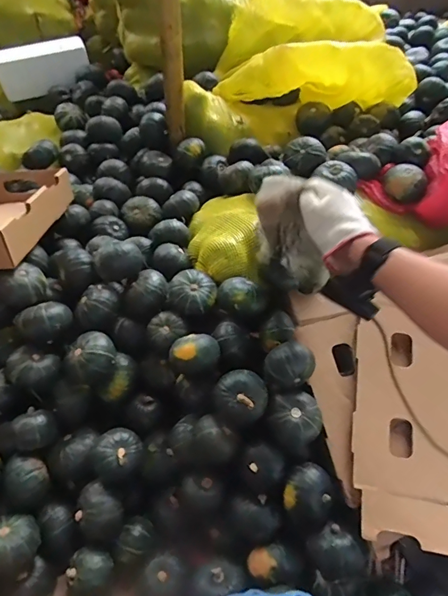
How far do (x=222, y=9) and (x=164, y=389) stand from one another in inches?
39.76

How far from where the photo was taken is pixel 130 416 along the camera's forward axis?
730mm

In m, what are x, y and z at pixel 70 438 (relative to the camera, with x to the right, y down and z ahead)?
(-0.252, 0.231, 0.696)

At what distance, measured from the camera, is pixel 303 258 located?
59.5 cm

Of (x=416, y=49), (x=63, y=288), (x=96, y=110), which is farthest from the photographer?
(x=416, y=49)

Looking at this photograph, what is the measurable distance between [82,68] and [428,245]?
3.765 ft

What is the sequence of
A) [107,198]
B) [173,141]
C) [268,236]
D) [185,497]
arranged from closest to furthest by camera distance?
[268,236] < [185,497] < [107,198] < [173,141]

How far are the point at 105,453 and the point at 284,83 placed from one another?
3.178 ft

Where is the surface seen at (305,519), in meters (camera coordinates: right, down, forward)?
(0.119, 0.324, 0.620)

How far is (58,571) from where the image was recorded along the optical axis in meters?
0.65

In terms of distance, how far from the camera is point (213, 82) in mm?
1131

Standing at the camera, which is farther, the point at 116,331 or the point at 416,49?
the point at 416,49

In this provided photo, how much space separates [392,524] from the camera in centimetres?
58.6

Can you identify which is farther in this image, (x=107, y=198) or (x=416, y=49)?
(x=416, y=49)

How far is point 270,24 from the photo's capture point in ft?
4.11

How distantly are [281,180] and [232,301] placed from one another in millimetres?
214

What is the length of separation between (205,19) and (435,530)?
1295 millimetres

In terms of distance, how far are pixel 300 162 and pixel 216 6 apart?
0.59 meters

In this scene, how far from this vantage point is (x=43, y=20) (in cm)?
137.0

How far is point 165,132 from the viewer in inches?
41.28

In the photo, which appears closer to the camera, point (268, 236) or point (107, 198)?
point (268, 236)

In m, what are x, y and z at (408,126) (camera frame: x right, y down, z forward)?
(0.496, -0.460, 1.138)

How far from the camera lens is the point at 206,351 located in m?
0.65
